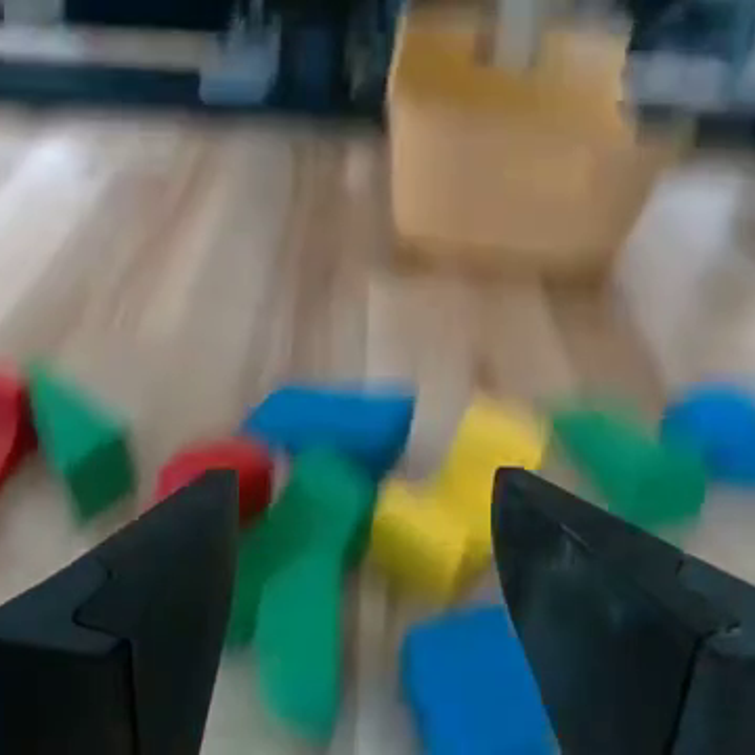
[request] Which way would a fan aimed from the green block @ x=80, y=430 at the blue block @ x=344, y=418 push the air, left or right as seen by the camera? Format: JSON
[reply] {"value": "right"}
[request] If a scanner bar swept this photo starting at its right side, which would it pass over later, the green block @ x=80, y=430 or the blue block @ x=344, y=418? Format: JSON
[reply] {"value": "the green block"}
